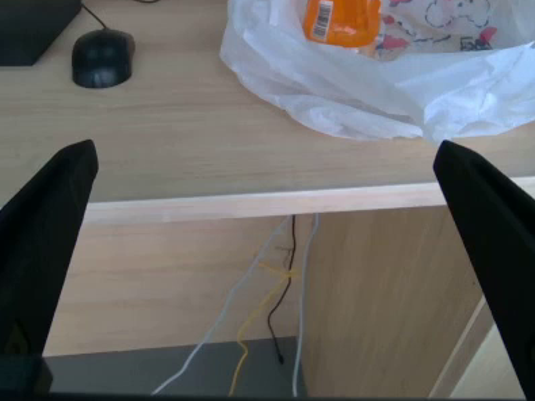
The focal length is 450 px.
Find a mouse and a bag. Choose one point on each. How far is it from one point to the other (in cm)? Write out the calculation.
Mouse: pixel (103, 53), depth: about 37.7 cm
Bag: pixel (478, 68), depth: about 21.5 cm
Offset in the image plane: about 23.8 cm
Depth offset = 37.7 - 21.5 = 16.2 cm
Total distance = sqrt(offset in the image plane^2 + depth offset^2) = sqrt(23.8^2 + 16.2^2) = 28.8 cm
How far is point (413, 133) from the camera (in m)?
0.300
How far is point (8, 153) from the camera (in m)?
0.298
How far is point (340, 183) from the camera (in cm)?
27.2
